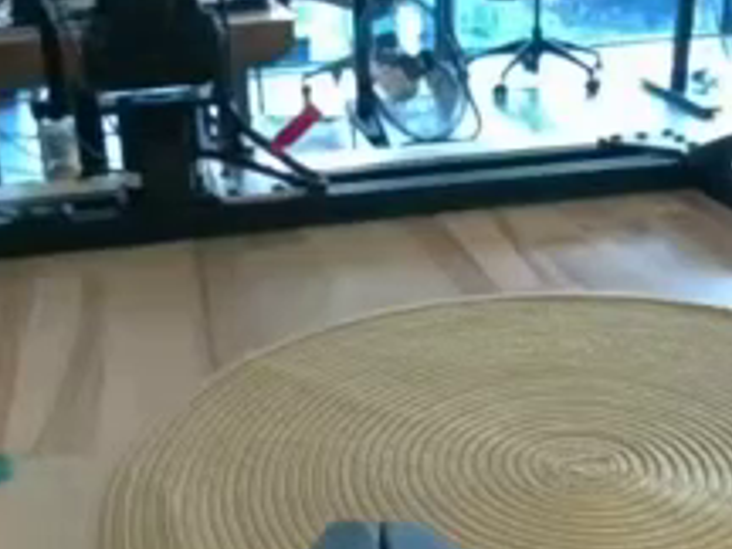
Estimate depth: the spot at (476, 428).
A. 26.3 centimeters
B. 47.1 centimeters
B
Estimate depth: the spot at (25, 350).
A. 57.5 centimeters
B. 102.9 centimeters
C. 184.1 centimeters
A
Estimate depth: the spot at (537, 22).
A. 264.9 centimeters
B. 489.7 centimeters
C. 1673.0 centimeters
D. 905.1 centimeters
B
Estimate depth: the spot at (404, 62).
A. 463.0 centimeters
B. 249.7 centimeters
A
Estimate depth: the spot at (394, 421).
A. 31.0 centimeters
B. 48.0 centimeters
B
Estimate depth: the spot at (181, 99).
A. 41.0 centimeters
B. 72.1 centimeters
B
